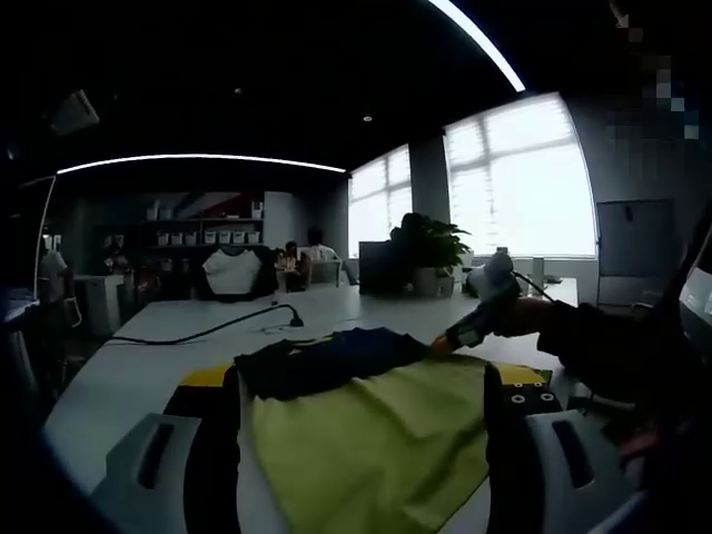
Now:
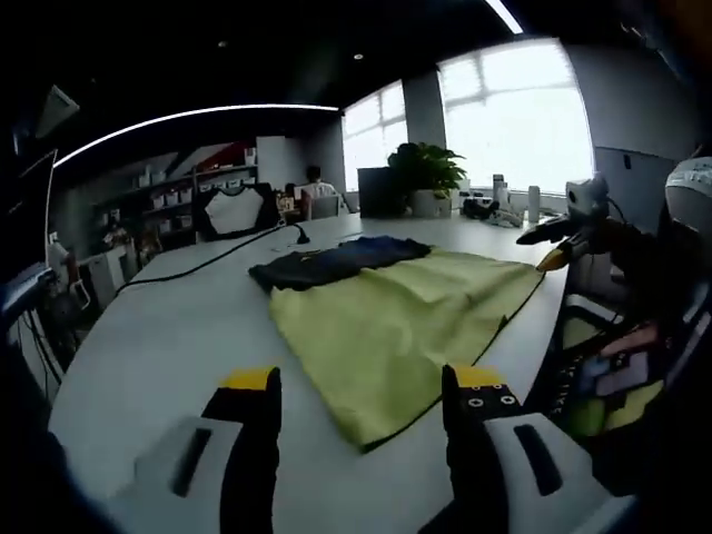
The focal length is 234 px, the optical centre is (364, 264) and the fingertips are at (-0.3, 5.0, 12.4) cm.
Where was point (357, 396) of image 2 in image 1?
out of view
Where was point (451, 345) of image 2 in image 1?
[433, 494]
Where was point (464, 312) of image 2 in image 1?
[455, 451]
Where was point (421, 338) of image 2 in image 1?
[404, 486]
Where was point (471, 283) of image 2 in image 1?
[466, 412]
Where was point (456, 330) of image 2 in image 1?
[443, 476]
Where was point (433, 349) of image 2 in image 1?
[415, 502]
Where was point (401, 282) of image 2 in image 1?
[391, 404]
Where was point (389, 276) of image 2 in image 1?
[380, 393]
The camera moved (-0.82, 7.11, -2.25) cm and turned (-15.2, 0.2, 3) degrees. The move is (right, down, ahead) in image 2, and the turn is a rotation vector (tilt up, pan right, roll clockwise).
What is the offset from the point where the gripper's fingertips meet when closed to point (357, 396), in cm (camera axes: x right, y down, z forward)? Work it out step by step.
Match in image 1: out of view, so can't triangulate
Estimated depth ≈ 13.1 cm
Right of the camera ≈ -0.4 cm
Down from the camera ≈ 8.3 cm
Offset = (right, down, depth) - fingertips = (-0.4, 8.3, 13.1) - (-0.3, 5.0, 12.4) = (-0.1, 3.3, 0.7) cm
Between the fingers? no
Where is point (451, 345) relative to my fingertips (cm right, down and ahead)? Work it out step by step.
Match in image 1: (433, 494)
Lens distortion: too large to triangulate
Estimated depth ≈ 16.7 cm
Right of the camera ≈ 6.8 cm
Down from the camera ≈ 6.4 cm
Offset = (right, down, depth) - fingertips = (6.8, 6.4, 16.7) - (-0.3, 5.0, 12.4) = (7.1, 1.4, 4.3) cm
Between the fingers? no
